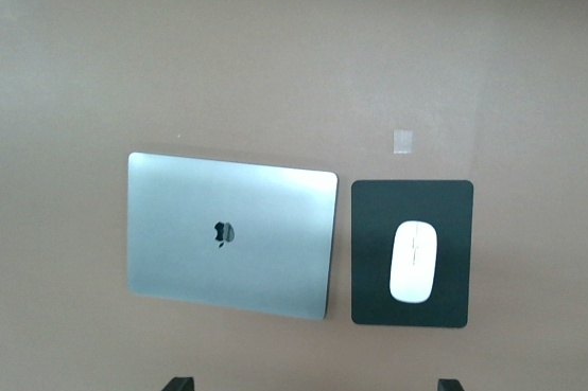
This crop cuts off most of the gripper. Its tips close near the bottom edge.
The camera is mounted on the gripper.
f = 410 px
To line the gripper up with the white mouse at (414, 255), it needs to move 0.108 m to the right.
